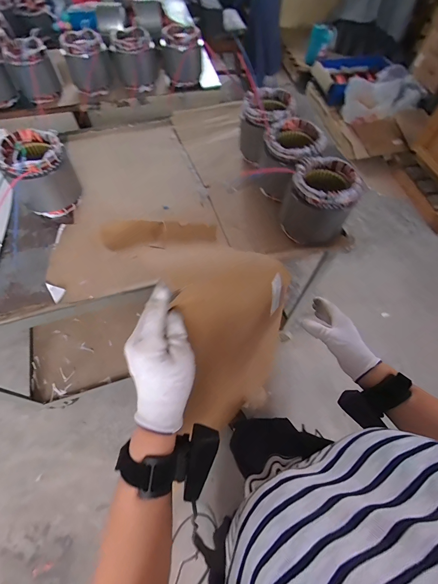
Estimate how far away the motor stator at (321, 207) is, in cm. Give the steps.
Edges: (340, 158), (297, 244)
Physical size ~ 22.9 cm
Size in the image = sqrt((340 - 297)**2 + (244 - 158)**2) = 96 px
Focal length ~ 290 px
Distance from the camera = focal length * physical size / size in the image = 290 * 22.9 / 96 = 69.2 cm
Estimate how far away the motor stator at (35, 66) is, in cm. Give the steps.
Edges: (17, 38), (44, 104)
Physical size ~ 27.3 cm
Size in the image = sqrt((44 - 17)**2 + (104 - 38)**2) = 71 px
Distance from the camera = focal length * physical size / size in the image = 290 * 27.3 / 71 = 111.5 cm
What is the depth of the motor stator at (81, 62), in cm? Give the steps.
Edges: (84, 28), (93, 96)
Physical size ~ 27.3 cm
Size in the image = sqrt((93 - 84)**2 + (96 - 28)**2) = 69 px
Distance from the camera = focal length * physical size / size in the image = 290 * 27.3 / 69 = 114.7 cm
